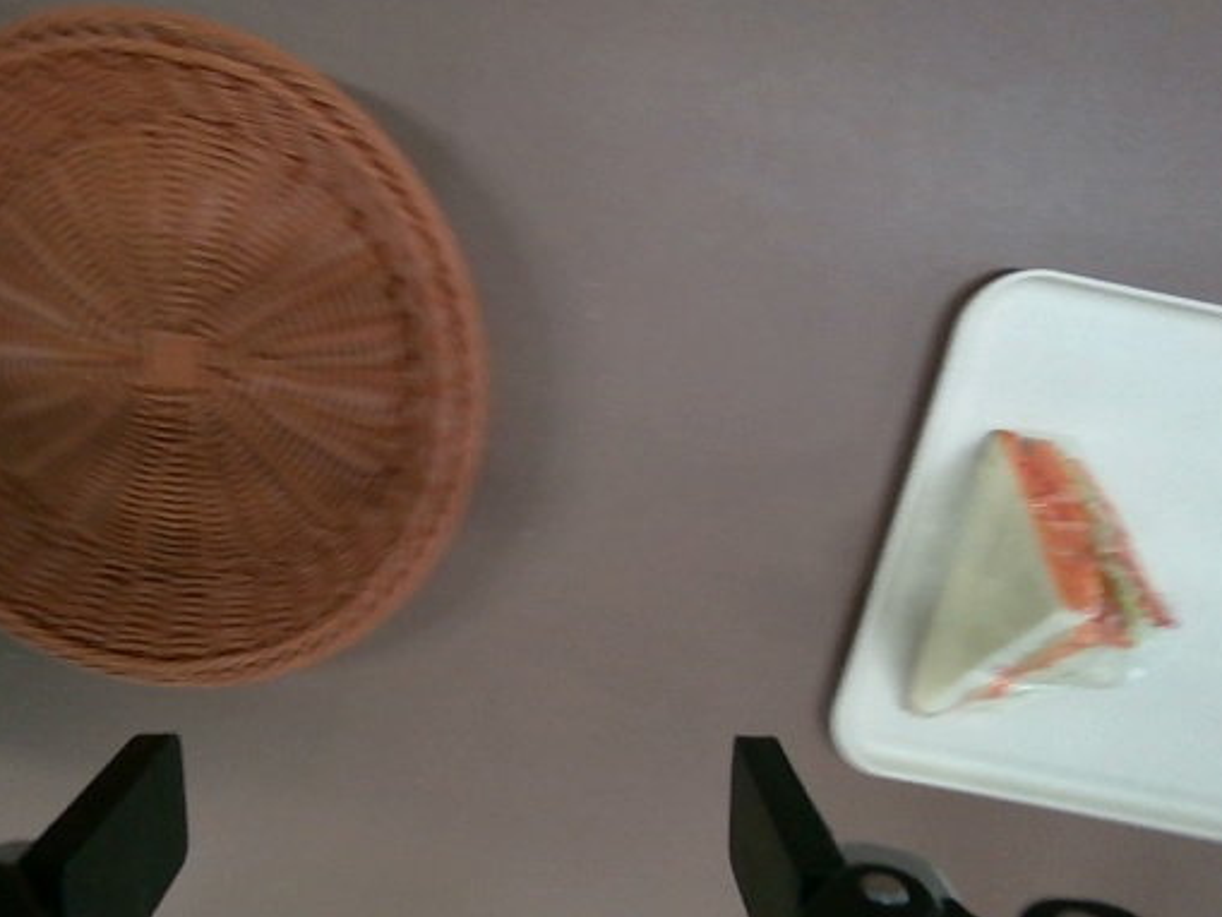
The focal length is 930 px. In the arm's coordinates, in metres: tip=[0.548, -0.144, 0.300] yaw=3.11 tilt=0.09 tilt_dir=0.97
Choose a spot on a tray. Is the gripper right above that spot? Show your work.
Tray: at (1170, 390)
Spot straight below the gripper: (533, 412)
Error right in the image ≈ 0.301 m
Error up in the image ≈ 0.010 m
Image right, in the arm's axes = (cos(yaw), sin(yaw)) = (cos(3.11), sin(3.11)) = (-1.000, 0.032)
Image up, in the arm's axes = (-sin(yaw), cos(yaw)) = (-0.032, -1.000)
Move = error right × image right + error up × image up = 0.301 × (-1.000, 0.032) + 0.010 × (-0.032, -1.000) = (-0.301, 0.000) m
Goal = tip + move = (0.548, -0.144) + (-0.301, 0.000) = (0.247, -0.144) m
Distance to move = √((-0.301)² + 0.000²) = 0.301 m
Lined up (within 0.02 m)? 0.301 ≥ 0.02, so no
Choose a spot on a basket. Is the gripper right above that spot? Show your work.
Basket: at (152, 351)
Spot straight below the gripper: (533, 412)
Error right in the image ≈ -0.179 m
Error up in the image ≈ 0.034 m
Image right, in the arm's axes = (cos(yaw), sin(yaw)) = (cos(3.11), sin(3.11)) = (-1.000, 0.032)
Image up, in the arm's axes = (-sin(yaw), cos(yaw)) = (-0.032, -1.000)
Move = error right × image right + error up × image up = -0.179 × (-1.000, 0.032) + 0.034 × (-0.032, -1.000) = (0.178, -0.040) m
Goal = tip + move = (0.548, -0.144) + (0.178, -0.040) = (0.726, -0.184) m
Distance to move = √(0.178² + (-0.040)²) = 0.182 m
Lined up (within 0.02 m)? 0.182 ≥ 0.02, so no
